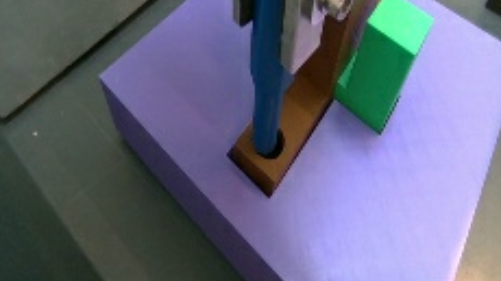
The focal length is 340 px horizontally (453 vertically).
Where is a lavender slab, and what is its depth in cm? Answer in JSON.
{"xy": [356, 251], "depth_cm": 18.6}
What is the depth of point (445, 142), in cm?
22.4
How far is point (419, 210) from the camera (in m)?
0.199
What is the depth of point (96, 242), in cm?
23.4
